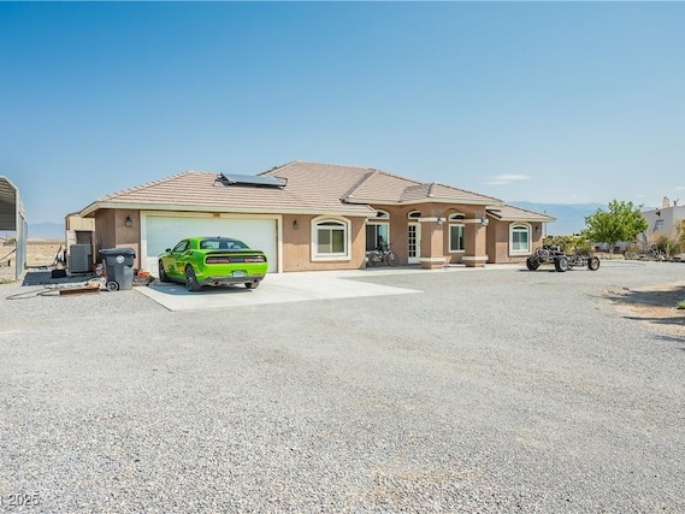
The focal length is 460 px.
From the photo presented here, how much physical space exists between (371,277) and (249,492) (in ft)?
50.2

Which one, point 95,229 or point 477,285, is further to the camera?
point 95,229

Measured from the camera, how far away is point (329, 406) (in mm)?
4502

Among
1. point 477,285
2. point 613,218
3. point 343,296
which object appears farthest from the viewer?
point 613,218

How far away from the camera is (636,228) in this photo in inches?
1469

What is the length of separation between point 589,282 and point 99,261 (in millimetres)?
20016

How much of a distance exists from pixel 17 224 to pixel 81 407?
16159 millimetres

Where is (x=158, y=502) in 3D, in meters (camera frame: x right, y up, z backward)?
(-1.14, -1.52, -2.91)

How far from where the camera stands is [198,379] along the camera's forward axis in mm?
5365

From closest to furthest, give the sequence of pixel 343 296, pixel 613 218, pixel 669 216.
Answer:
pixel 343 296, pixel 613 218, pixel 669 216

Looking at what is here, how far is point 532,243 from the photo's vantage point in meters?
29.2

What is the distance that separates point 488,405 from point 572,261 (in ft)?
65.6

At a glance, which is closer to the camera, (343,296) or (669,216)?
(343,296)

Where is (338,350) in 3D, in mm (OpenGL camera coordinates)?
(-50, -1355, -6696)

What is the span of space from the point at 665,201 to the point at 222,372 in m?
64.5

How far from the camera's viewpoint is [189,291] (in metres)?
13.4

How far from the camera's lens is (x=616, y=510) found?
2.77 m

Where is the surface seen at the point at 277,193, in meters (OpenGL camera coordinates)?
(-2.94, 2.89, -21.10)

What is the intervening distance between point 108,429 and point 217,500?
1.63 metres

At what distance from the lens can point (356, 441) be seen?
147 inches

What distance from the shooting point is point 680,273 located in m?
20.9

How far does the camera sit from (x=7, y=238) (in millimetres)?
67399

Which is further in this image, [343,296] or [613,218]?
[613,218]
